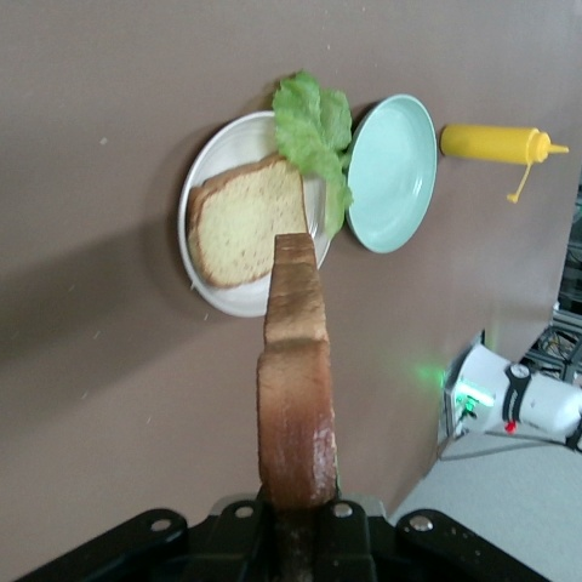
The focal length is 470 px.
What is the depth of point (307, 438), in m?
0.118
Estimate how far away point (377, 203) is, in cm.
63.8
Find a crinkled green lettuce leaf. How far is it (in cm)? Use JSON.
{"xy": [312, 114], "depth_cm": 46.6}
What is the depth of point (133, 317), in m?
0.414
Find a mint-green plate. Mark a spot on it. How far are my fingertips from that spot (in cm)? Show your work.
Where the fingertips would meet: pixel (304, 473), depth ≈ 16.4 cm
Mint-green plate: pixel (393, 166), depth ≈ 64.4 cm
Forward = object depth - fingertip depth = 64.4 - 16.4 = 48.0 cm
Right of the fingertips ≈ 9.2 cm
Down from the fingertips ≈ -24.0 cm
Distance = √(forward² + right² + down²) = √(48.0² + 9.2² + (-24.0)²) = 54.4 cm
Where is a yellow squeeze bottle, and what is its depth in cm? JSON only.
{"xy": [528, 146], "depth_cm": 63.8}
